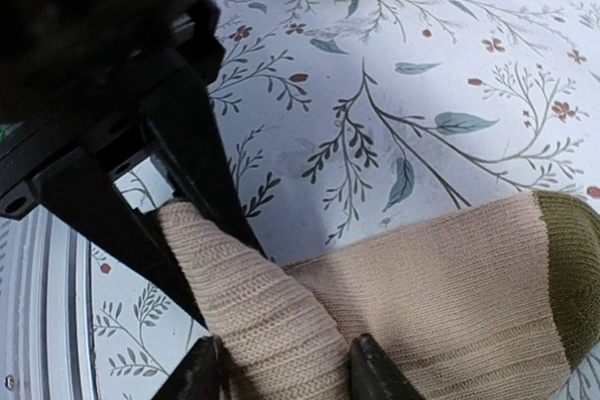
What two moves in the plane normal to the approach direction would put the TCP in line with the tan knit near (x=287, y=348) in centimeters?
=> 0.1 centimetres right, 1.2 centimetres up
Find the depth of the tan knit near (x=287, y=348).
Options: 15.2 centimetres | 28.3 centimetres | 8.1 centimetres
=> 8.1 centimetres
